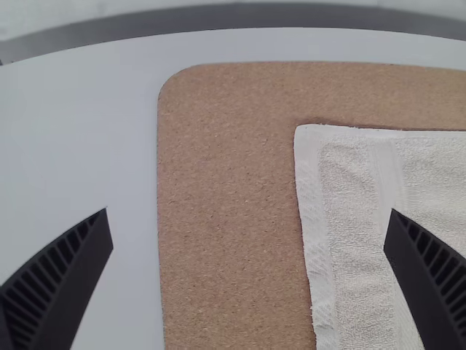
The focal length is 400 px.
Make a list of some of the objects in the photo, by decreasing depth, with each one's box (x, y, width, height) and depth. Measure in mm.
white towel: [294, 125, 172, 225]; 301 mm
brown cork mat: [157, 63, 309, 286]; 273 mm

